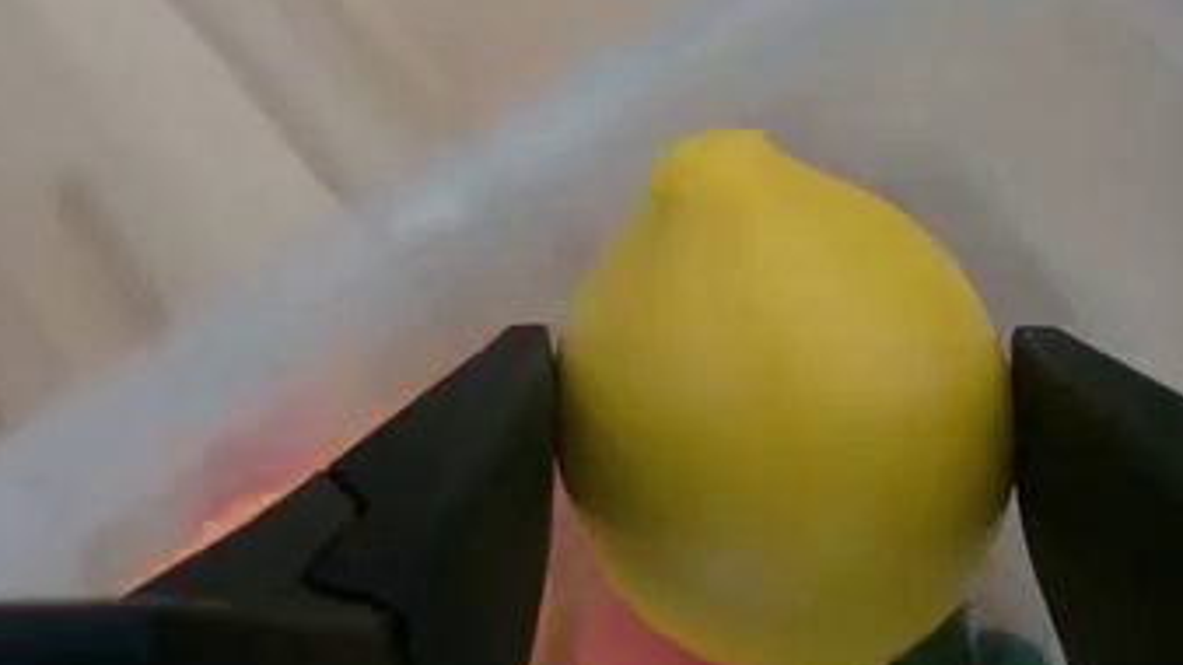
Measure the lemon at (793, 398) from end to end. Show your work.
Actual span ≈ 4.3 cm
Opposite edges: (665, 636), (895, 211)
Apparent span = √((895 - 665)² + (636 - 211)²) = 483 px
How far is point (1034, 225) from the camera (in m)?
0.16
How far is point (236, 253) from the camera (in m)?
0.18
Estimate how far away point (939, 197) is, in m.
0.16
